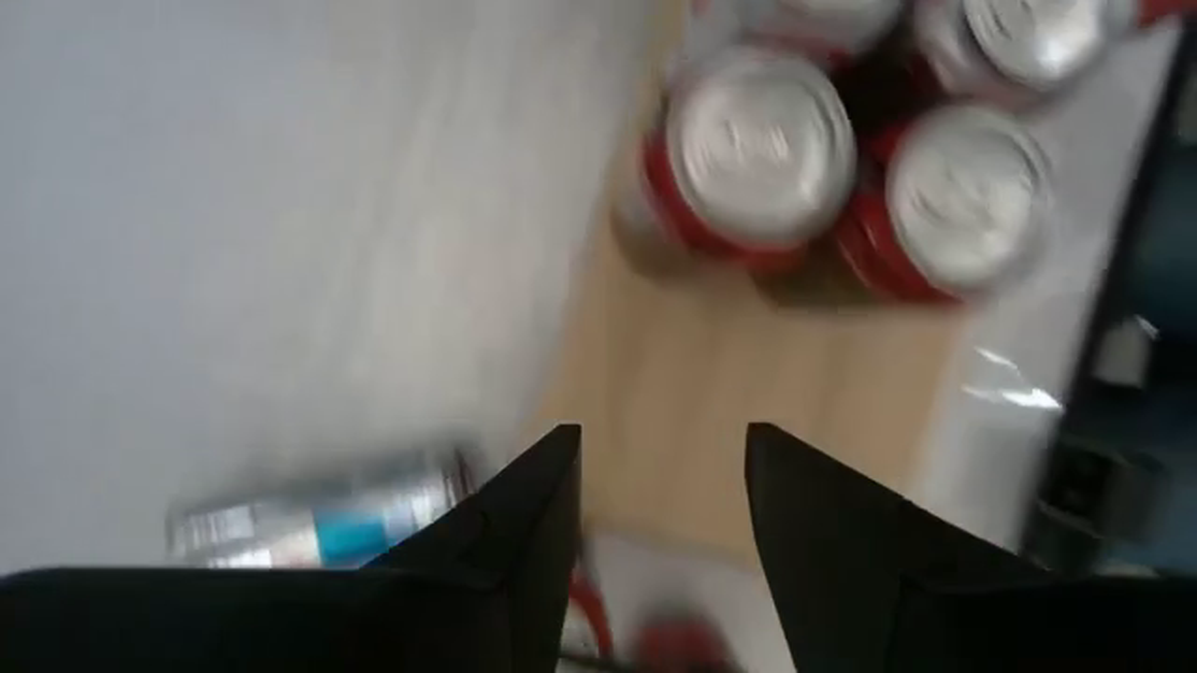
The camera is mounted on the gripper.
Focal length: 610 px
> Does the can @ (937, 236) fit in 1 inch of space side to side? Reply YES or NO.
NO
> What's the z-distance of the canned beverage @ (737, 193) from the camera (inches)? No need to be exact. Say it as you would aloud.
Seven inches
